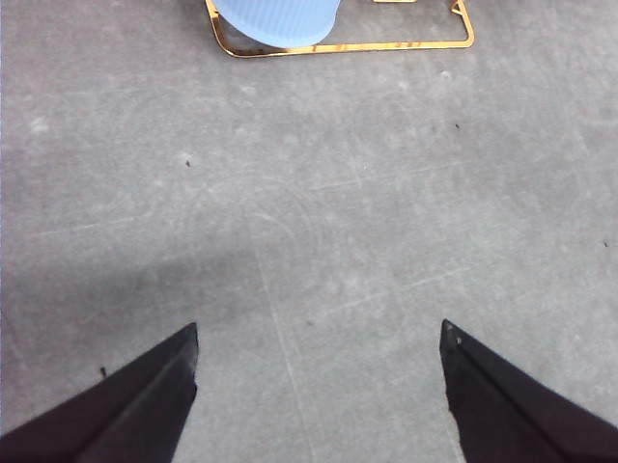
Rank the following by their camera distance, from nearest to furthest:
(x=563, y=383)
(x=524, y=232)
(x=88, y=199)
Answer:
1. (x=88, y=199)
2. (x=563, y=383)
3. (x=524, y=232)

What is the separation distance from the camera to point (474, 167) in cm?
35.5

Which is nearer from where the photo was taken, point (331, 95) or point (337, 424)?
point (337, 424)

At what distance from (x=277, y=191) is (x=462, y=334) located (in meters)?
0.19

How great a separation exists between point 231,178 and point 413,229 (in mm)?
134

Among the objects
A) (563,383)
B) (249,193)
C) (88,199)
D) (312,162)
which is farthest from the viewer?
(563,383)

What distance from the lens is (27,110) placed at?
245mm

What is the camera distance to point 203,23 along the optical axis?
0.30 meters

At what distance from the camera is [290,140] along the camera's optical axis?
30.1 centimetres

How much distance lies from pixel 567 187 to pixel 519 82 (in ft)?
0.35

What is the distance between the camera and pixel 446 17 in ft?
1.29

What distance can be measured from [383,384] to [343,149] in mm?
162

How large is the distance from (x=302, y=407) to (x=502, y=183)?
238 millimetres

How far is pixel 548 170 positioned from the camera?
1.265ft

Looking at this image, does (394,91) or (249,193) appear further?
(394,91)

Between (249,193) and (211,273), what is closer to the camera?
(211,273)

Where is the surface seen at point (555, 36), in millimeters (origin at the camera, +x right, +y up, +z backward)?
(238, 198, -448)

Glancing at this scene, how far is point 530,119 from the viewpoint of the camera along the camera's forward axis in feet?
1.30

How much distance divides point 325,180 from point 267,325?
106 millimetres

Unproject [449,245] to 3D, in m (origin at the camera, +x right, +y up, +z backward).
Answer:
(0.094, -0.011, -0.324)

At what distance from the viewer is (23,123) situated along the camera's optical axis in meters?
0.24

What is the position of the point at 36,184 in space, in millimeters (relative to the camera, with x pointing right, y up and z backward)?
(-153, 25, -236)

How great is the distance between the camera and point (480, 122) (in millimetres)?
372
